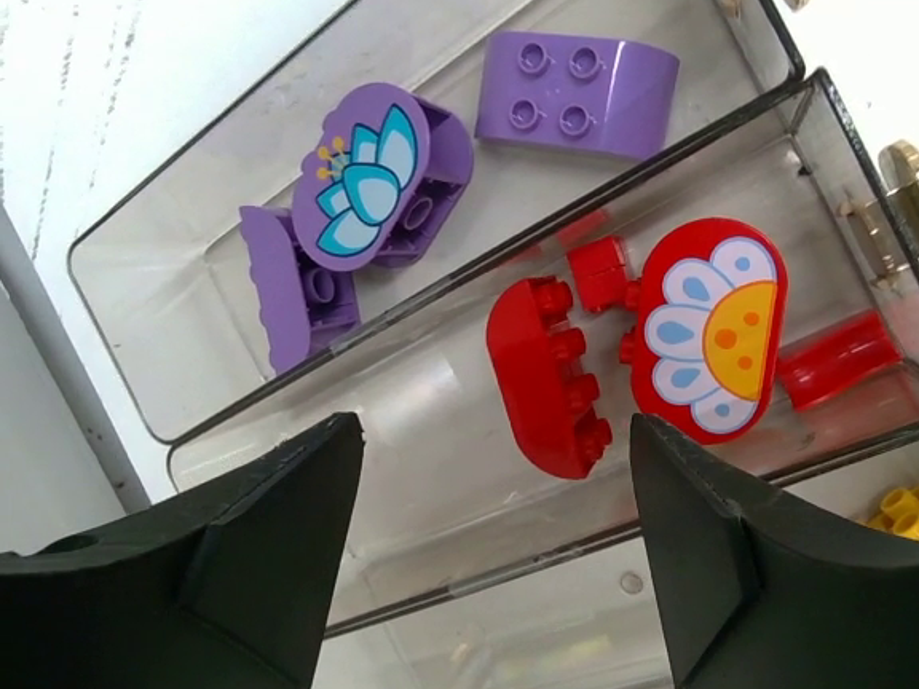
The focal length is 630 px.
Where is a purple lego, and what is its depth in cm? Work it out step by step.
Location: (579, 93)
Edges: (482, 80), (670, 104)
Apparent size = √((670 - 482)² + (104 - 80)²) = 190 px
True size ≈ 5.9 cm
Depth = focal length · true size / apparent size = 630 · 5.9 / 190 = 19.6 cm
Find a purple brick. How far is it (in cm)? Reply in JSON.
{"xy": [307, 300], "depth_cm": 22.1}
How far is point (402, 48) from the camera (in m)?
0.221
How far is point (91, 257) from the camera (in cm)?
22.3
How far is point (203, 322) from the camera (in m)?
0.277
